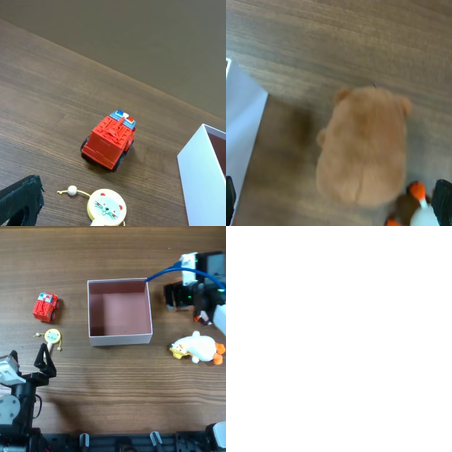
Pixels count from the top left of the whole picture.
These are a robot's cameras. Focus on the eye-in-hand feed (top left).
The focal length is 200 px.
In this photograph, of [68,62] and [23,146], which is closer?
[23,146]

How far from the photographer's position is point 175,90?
61.6 cm

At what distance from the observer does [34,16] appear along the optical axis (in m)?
0.576

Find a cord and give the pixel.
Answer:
(83, 193)

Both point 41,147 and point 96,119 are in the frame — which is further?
point 96,119

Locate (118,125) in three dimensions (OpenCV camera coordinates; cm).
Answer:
(0.9, 1.9, 29.5)

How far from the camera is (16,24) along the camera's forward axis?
59.8cm

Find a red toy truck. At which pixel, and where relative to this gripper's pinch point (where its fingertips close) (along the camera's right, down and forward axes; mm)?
(110, 141), offset (-15, 3, 175)

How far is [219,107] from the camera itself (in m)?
0.618

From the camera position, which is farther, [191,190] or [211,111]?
[211,111]

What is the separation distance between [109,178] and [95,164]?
30 mm

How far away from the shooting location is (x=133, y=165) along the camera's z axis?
0.340 m

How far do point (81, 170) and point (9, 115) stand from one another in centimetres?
14.1

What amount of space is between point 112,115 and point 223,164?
26.2cm

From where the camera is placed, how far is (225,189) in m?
0.235

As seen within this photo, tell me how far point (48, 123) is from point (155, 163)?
197 millimetres

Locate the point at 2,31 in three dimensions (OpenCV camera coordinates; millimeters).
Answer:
(-271, -204, 544)

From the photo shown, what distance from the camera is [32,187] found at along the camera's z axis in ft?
0.306

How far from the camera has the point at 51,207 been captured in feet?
0.804
